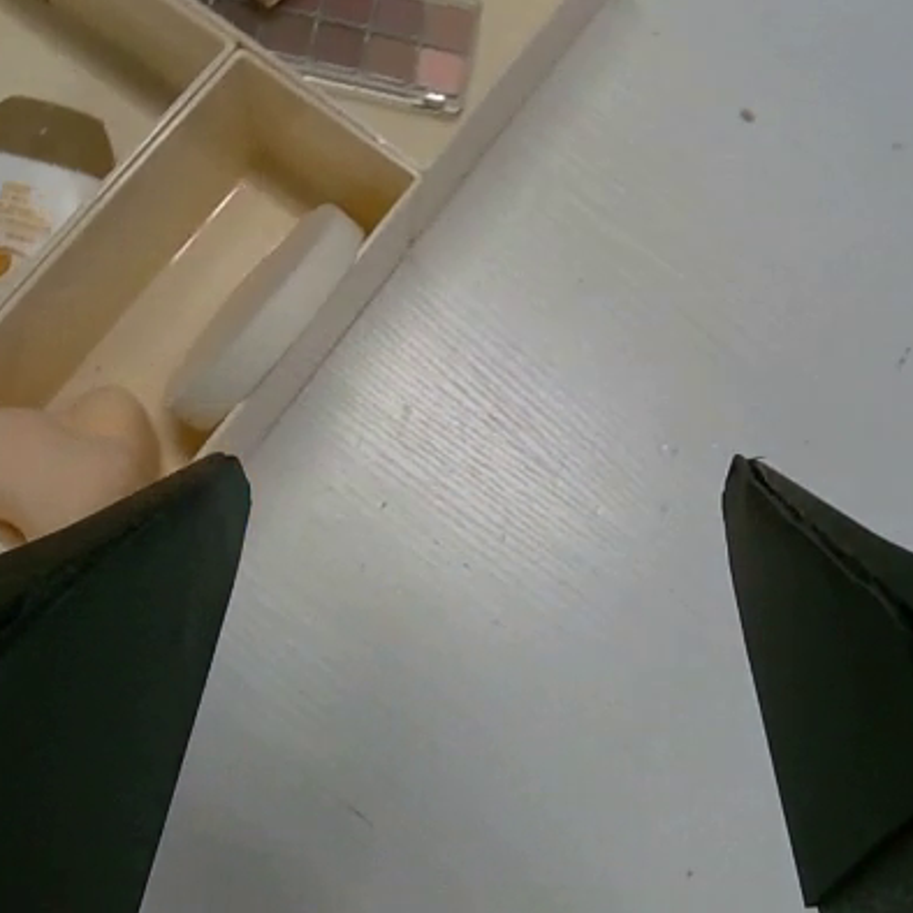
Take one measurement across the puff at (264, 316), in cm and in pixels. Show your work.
Actual size ≈ 7.9 cm
Opposite edges: (178, 419), (347, 219)
Size in the image = √((347 - 178)² + (419 - 219)²) = 262 px
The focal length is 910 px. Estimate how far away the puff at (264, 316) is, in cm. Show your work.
Depth = focal length × actual size / size in the image = 910 × 7.9 / 262 = 27.4 cm
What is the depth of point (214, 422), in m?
0.274
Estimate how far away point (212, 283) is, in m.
0.344
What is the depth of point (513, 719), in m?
0.332
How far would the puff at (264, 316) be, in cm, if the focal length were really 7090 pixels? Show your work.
Depth = focal length × actual size / size in the image = 7090 × 7.9 / 262 = 213.8 cm
